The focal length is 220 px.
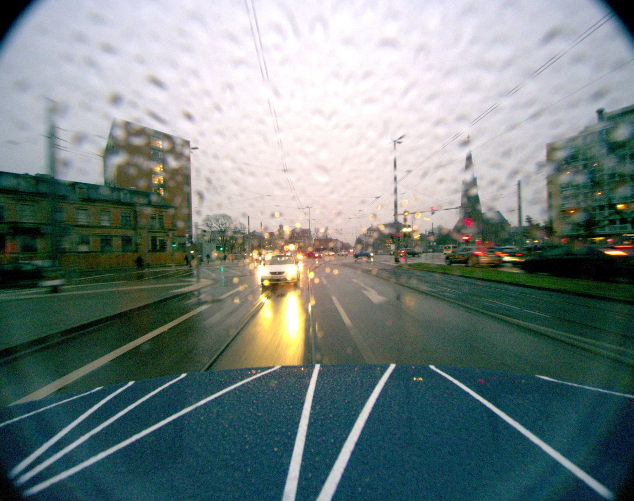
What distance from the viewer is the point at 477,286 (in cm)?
916

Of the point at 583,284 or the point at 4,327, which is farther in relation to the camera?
the point at 583,284

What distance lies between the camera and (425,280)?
11.1 meters

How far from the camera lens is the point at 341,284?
11094mm

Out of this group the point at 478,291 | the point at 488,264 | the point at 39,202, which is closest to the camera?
the point at 478,291

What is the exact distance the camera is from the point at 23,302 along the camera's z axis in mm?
8568

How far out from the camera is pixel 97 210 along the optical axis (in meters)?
36.5

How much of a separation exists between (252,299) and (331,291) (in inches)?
125

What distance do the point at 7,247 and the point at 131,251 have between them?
1513 centimetres

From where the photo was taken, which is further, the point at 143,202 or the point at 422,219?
the point at 143,202

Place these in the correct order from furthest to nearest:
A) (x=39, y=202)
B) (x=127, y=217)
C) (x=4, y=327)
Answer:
1. (x=127, y=217)
2. (x=39, y=202)
3. (x=4, y=327)

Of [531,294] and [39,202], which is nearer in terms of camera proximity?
[531,294]

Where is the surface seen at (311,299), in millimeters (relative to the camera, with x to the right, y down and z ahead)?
(-247, 1635, 7905)

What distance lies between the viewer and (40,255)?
3212 cm

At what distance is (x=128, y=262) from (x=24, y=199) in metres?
15.0

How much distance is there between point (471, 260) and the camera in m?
15.5

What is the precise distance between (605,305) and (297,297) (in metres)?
8.51

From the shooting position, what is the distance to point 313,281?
1236 cm

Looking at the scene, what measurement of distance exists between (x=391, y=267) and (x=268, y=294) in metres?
13.1

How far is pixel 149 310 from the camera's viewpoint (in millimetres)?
7289

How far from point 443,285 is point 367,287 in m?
3.18

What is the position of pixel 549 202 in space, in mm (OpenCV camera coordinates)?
(48796, -10609, 47090)

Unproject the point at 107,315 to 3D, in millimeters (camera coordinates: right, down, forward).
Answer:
(-6068, 1781, 6395)
